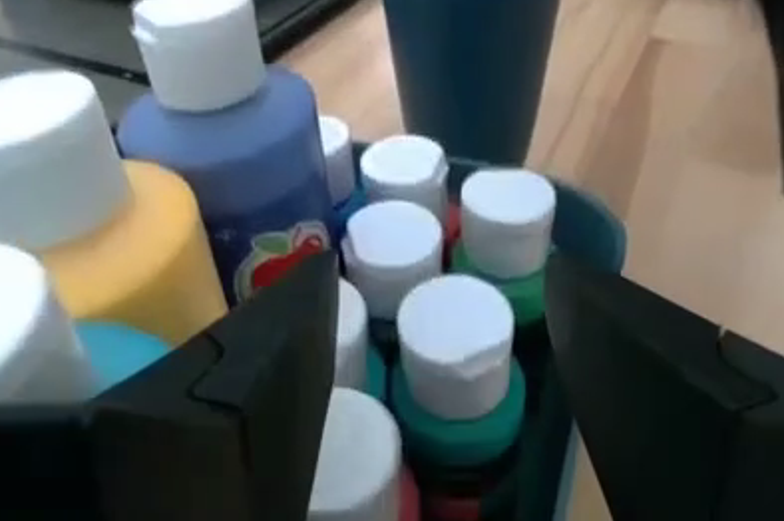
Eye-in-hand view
Query: Which sideways direction is away from the yellow bottle at (100, 213) for the gripper, left or right?
Result: Right.
Query: Would you say my fingertips are to the left of the white cap at (26, 158)?
Result: No.
